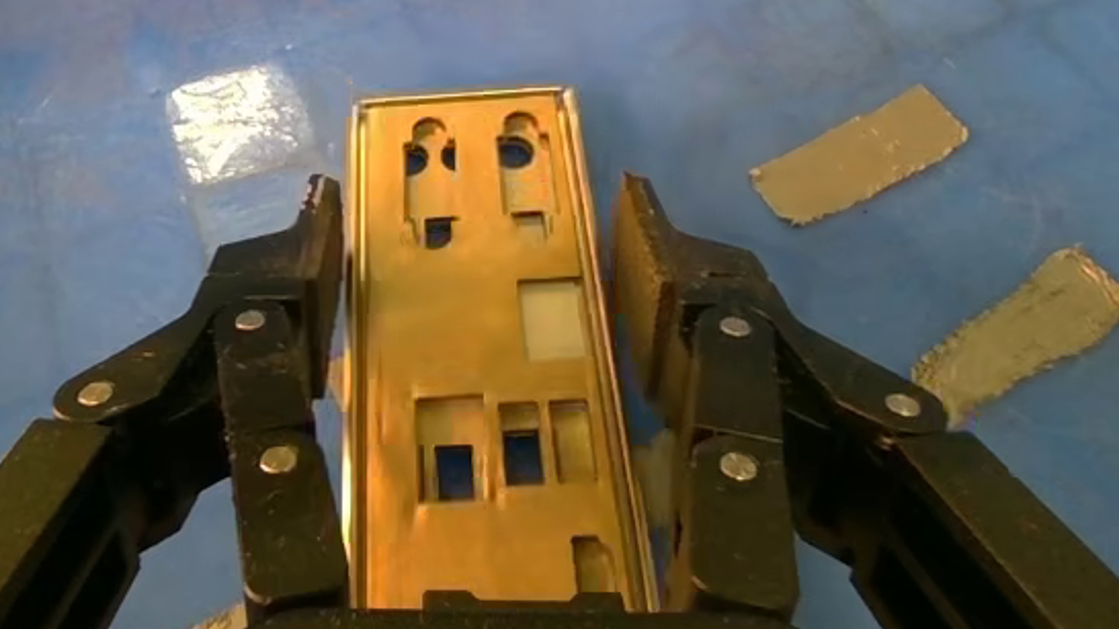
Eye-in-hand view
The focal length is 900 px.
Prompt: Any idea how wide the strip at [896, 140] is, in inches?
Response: The physical width of the strip at [896, 140] comes out to 0.7 inches.

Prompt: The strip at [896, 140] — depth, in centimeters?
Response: Looking through the camera, the strip at [896, 140] is about 19.6 centimeters away.

